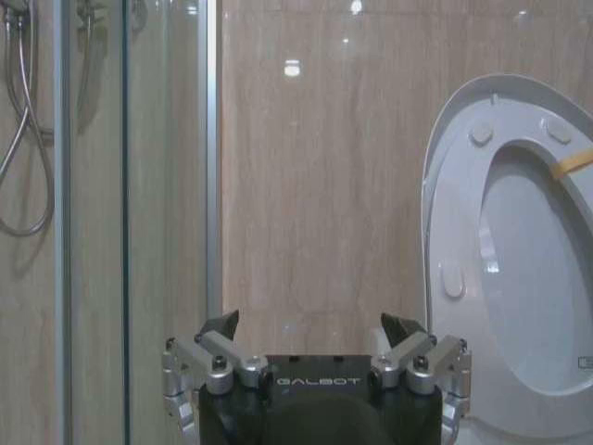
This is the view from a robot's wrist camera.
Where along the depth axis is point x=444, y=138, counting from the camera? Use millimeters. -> I'd estimate 532 mm.
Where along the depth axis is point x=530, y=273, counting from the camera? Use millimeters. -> I'd estimate 513 mm.
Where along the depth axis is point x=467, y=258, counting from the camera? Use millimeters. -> I'd estimate 460 mm.
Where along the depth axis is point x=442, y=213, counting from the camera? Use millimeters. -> I'd estimate 482 mm.
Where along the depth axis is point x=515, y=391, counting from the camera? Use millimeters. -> I'd estimate 407 mm.
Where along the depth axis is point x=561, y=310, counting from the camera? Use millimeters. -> I'd estimate 501 mm.
